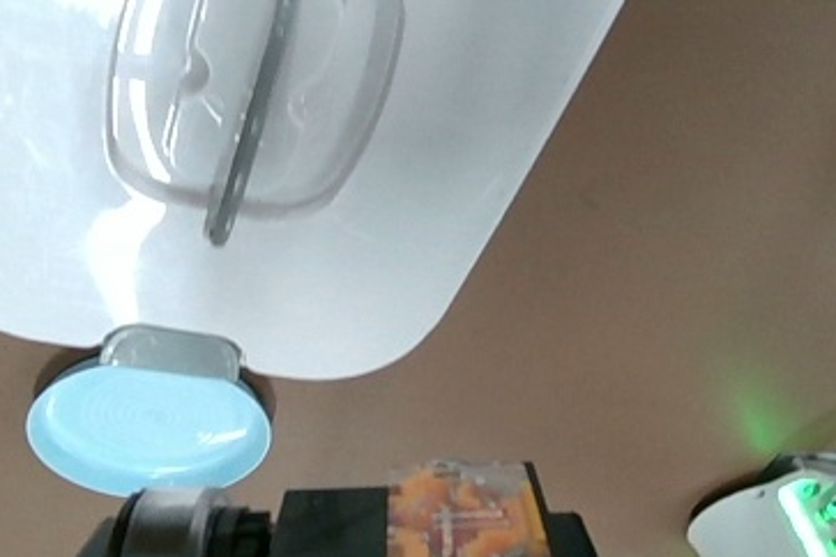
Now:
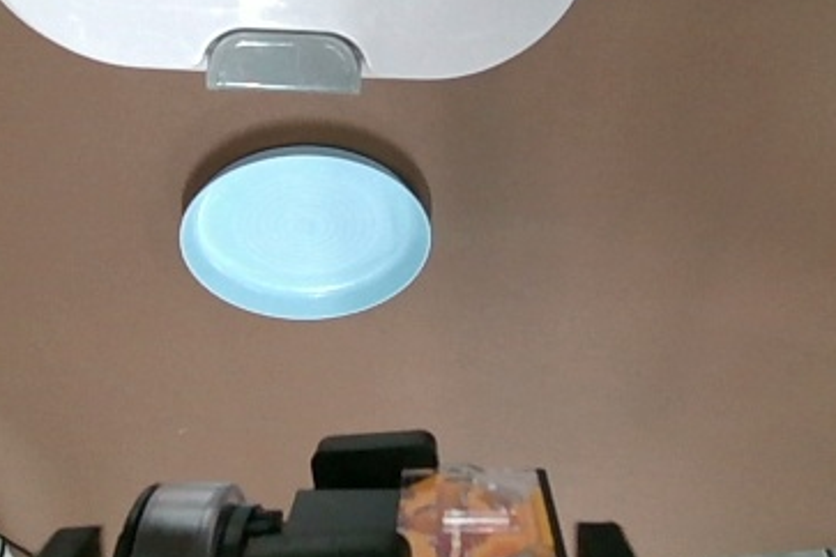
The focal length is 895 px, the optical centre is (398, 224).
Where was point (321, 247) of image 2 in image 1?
[164, 435]
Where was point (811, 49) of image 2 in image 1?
[620, 330]
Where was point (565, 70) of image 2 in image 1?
hidden
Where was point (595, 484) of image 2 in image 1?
out of view
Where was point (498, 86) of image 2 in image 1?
hidden
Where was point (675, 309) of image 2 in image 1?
hidden
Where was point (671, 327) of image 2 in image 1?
hidden
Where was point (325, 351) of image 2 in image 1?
hidden
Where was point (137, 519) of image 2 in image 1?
on the gripper
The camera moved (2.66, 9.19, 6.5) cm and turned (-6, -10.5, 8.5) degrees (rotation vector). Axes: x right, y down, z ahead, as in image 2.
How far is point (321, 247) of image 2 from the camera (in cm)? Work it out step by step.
Same point in image 1: (164, 435)
Lens distortion: small
With the camera's turn undone = (164, 435) rotated by (6, 10.5, -8.5) degrees = (361, 353)
Disparity in y = 353 − 247 = 106 px
Pixels from centre = 353 − 224 = 129 px
Depth = (focal length × move down − pixels from centre × move ahead) / disparity = (895 × 9.19 − 129 × 6.5) / 106 = (8225.05 − 838.5) / 106 = 7386.55 / 106 = 69.7 cm
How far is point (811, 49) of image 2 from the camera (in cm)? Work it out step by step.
Same point in image 1: (620, 330)
Lens distortion: small
With the camera's turn undone = (620, 330) rotated by (6, 10.5, -8.5) degrees = (810, 191)
Disparity in y = 191 − 49 = 142 px
Pixels from centre = 191 − 224 = -33 px
Depth = (focal length × move down − pixels from centre × move ahead) / disparity = (895 × 9.19 − (-33) × 6.5) / 142 = (8225.05 − (-214.5)) / 142 = 8439.55 / 142 = 59.4 cm
